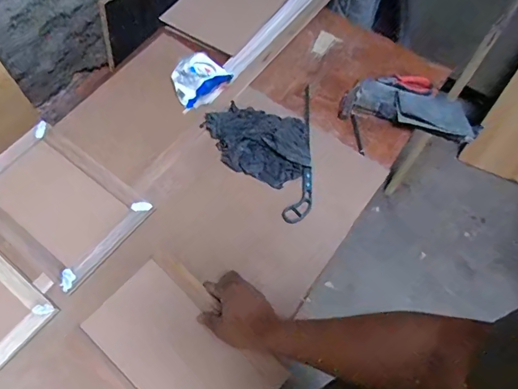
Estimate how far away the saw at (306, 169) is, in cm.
80.7
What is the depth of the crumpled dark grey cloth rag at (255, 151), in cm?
80.2
